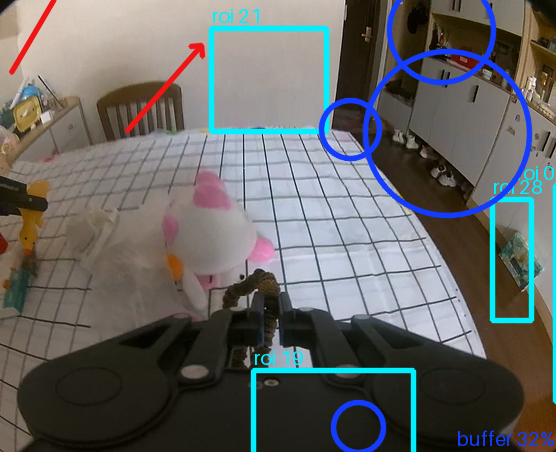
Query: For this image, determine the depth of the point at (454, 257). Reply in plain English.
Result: Measured from the camera, the point at (454, 257) is 126.8 cm away.
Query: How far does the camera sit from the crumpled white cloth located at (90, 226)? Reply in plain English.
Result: Relative to the camera, the crumpled white cloth located at (90, 226) sits at a depth of 25.3 cm.
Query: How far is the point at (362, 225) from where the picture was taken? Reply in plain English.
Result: The depth of the point at (362, 225) is 32.5 cm.
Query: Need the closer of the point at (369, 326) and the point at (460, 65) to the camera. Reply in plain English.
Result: Checking the point at (369, 326) against the point at (460, 65), the one with less depth is the point at (369, 326).
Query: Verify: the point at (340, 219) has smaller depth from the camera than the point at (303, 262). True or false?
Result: false
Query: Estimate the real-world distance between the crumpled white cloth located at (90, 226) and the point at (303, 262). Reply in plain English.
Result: Measured point to point, the crumpled white cloth located at (90, 226) and the point at (303, 262) are 25.5 cm apart.
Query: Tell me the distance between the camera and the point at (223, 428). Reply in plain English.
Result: From the lens, the point at (223, 428) is about 3.9 cm away.
